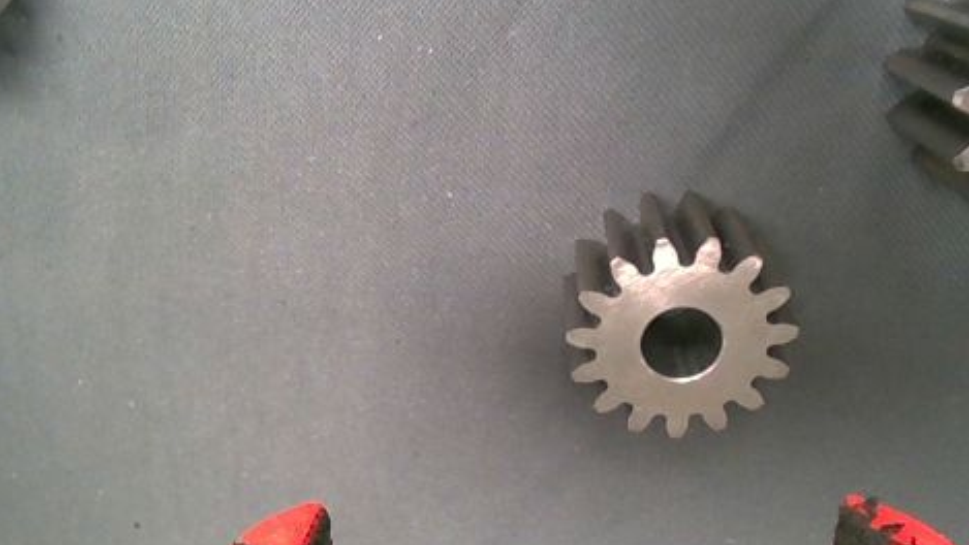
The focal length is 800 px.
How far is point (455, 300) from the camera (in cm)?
16.7
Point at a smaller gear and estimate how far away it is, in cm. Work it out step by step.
Pixel: (670, 327)
Opposite edges: (675, 210), (686, 430)
Span in the image = √((686 - 675)² + (430 - 210)²) = 220 px
Real span ≈ 4.2 cm
Depth = focal length × real span / span in the image = 800 × 4.2 / 220 = 15.3 cm
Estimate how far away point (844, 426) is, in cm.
17.7
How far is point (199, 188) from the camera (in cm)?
15.6
